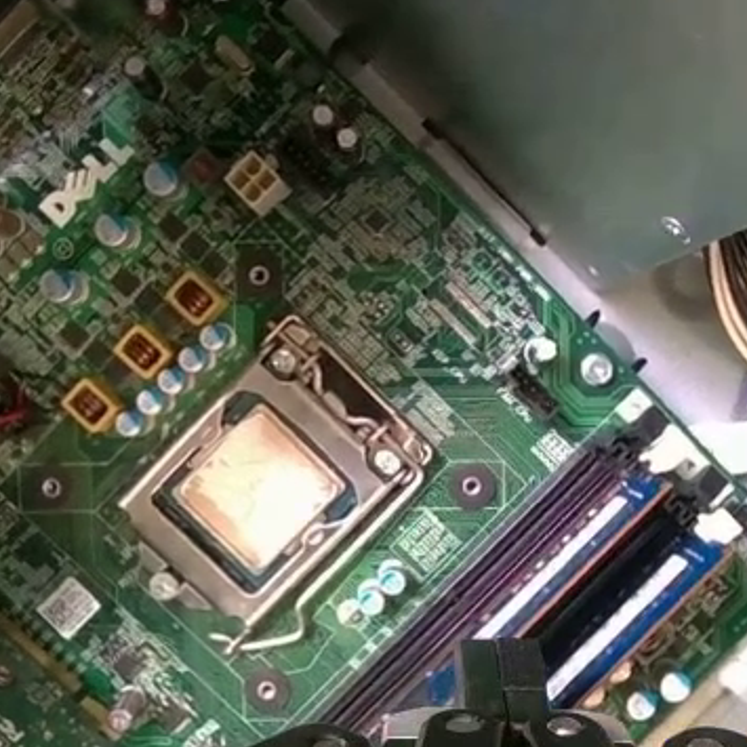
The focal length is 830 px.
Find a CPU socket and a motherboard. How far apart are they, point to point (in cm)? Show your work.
CPU socket: at (299, 461), depth ≈ 20.6 cm
Motherboard: at (169, 455), depth ≈ 20.6 cm
Difference in the image plane ≈ 3.2 cm
Depth difference = 20.6 - 20.6 = 0.0 cm
Total distance = sqrt(difference in the image plane^2 + depth difference^2) = sqrt(3.2^2 + 0.0^2) = 3.2 cm
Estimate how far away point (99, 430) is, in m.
0.21
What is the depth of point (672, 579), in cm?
19.1
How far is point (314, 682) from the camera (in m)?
0.21
